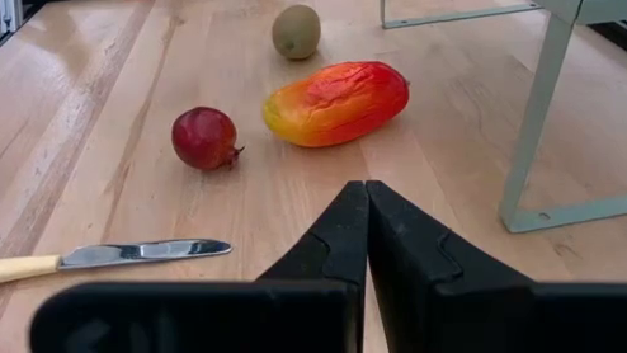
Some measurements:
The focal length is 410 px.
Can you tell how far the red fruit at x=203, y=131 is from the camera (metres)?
0.305 m
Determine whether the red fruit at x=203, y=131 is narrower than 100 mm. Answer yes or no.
yes
